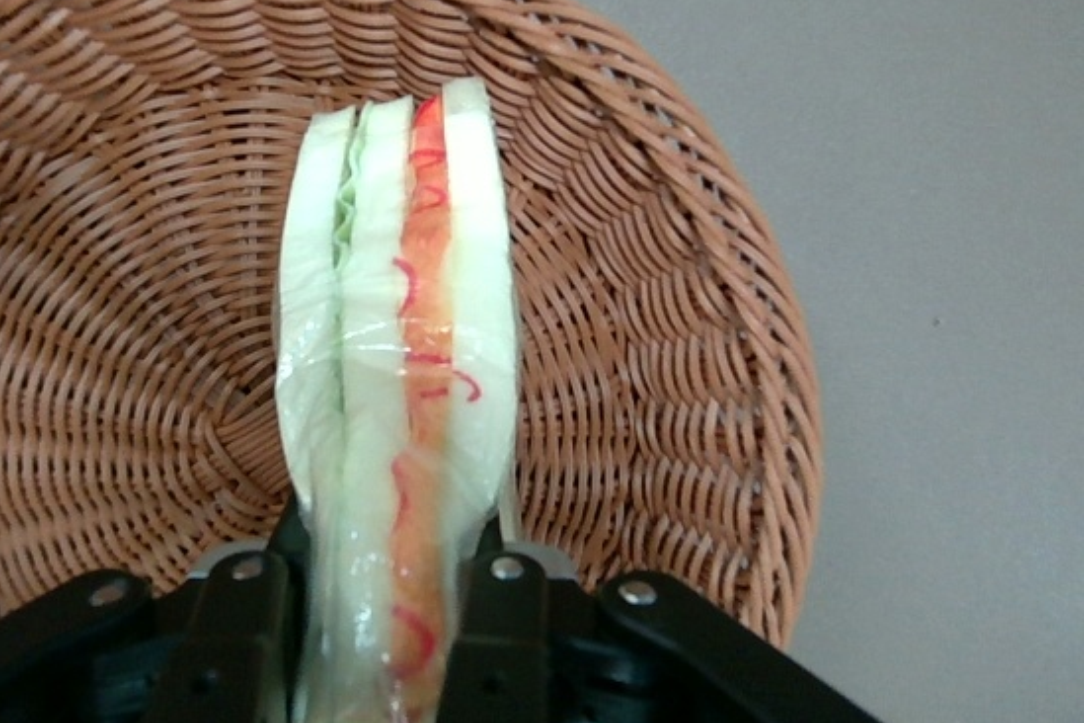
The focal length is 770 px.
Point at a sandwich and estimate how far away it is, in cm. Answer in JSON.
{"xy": [401, 352], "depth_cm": 14.7}
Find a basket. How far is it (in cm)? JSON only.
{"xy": [38, 273], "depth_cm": 23.2}
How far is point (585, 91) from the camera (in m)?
0.20
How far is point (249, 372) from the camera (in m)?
0.24
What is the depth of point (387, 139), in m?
0.17
